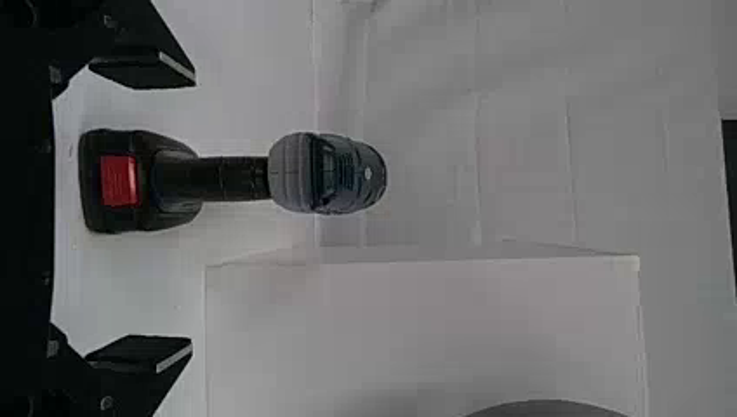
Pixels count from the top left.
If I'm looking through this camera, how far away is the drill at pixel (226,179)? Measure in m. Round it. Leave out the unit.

0.22

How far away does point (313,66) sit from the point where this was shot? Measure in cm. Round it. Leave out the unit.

94

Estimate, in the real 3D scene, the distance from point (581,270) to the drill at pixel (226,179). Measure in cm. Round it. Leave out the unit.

31

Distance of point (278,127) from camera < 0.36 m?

No.

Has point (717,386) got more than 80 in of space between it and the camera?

No.

